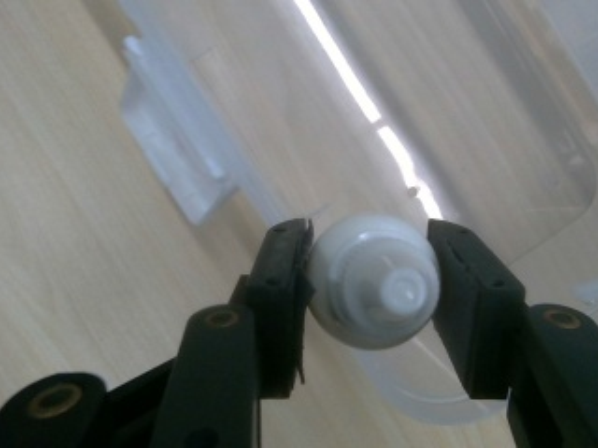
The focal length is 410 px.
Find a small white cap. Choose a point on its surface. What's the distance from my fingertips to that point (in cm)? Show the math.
Where the fingertips would meet: at (360, 247), depth ~ 11.2 cm
Small white cap: at (370, 269), depth ~ 7.8 cm
Ahead = object depth - fingertip depth = 7.8 - 11.2 = -3.4 cm
Right of the fingertips ~ -0.1 cm
Down from the fingertips ~ 0.2 cm
Total distance = sqrt(ahead**2 + right**2 + down**2) = sqrt((-3.4)**2 + (-0.1)**2 + 0.2**2) = 3.4 cm
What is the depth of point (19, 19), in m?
0.243
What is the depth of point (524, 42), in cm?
25.4
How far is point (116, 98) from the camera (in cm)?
24.6
